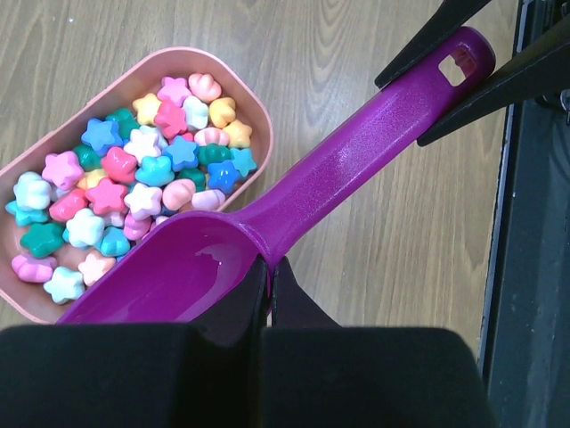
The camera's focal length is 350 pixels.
> Compared with the jaws, is the pink tray located at (32,302) on the left or the right?
A: left
B: right
A
> Relative to my fingertips, how far to the side is the magenta scoop located at (199,254)?
A: left 3 cm
B: right 3 cm
A
